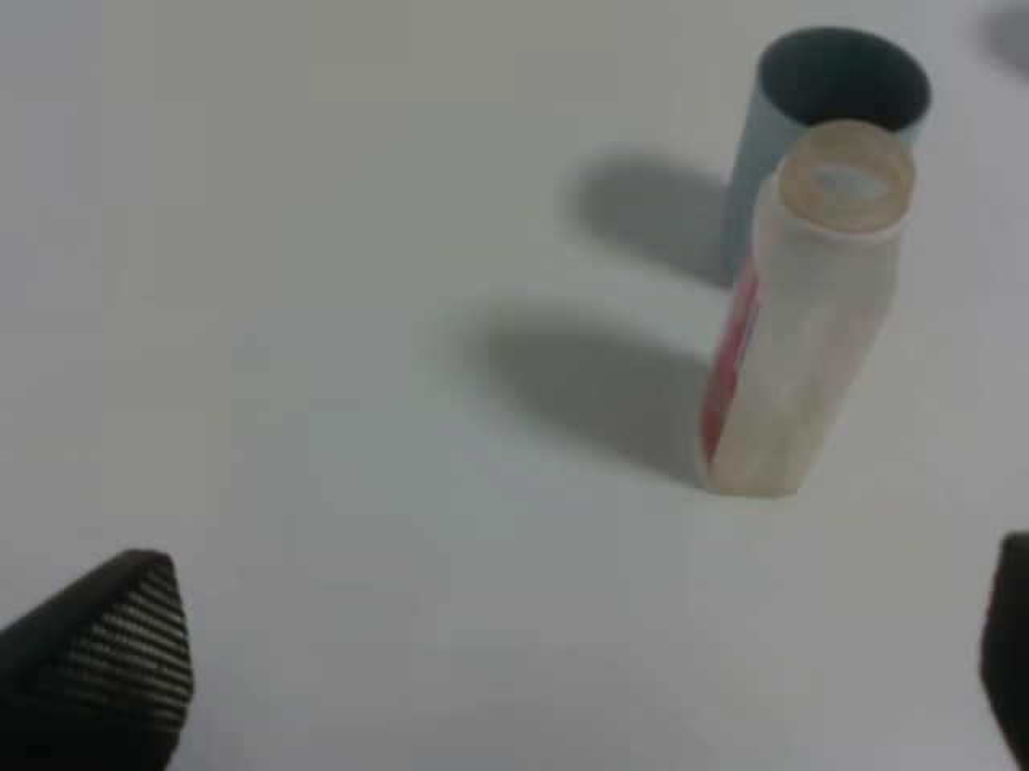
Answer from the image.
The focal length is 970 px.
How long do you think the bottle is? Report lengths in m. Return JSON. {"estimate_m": 0.146}
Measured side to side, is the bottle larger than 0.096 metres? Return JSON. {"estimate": false}
